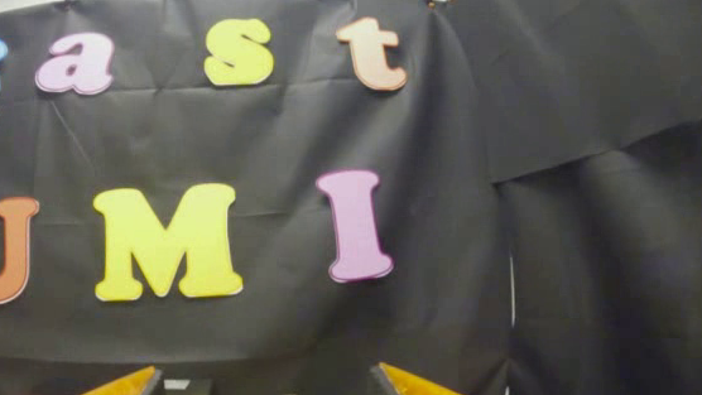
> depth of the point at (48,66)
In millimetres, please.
About 885 millimetres.
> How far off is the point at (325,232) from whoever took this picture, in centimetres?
About 102.0 centimetres.
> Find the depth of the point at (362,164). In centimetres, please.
About 109.6 centimetres.
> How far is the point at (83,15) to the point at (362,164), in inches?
About 40.1 inches.
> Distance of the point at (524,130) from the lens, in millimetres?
About 1044 millimetres.
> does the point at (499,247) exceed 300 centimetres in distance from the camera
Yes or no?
No.
